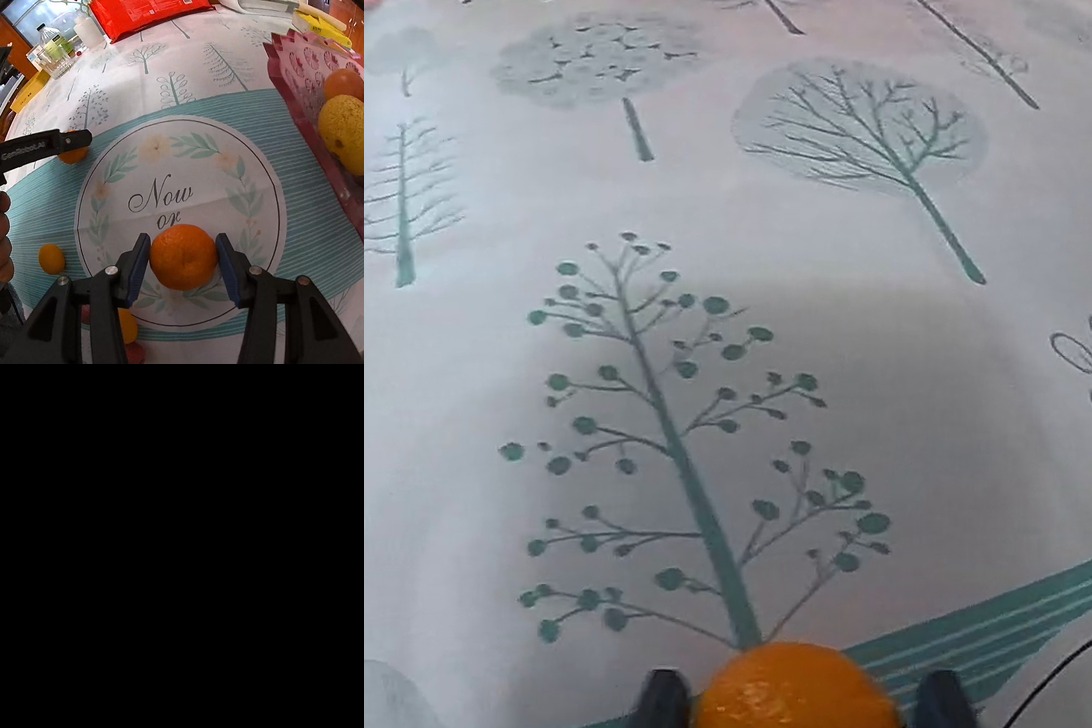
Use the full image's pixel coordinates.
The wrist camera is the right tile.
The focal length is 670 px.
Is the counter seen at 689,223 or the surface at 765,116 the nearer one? The nearer one is the counter seen at 689,223.
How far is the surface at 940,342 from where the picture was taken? It's 0.179 meters away.
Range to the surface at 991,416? 0.166 meters, roughly.
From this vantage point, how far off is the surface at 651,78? About 0.247 meters from the camera.
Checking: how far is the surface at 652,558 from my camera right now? Close to 0.141 meters.
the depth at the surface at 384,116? Roughly 0.239 meters.
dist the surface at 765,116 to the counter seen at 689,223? About 0.064 meters, straight-line.
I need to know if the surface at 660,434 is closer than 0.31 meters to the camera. yes
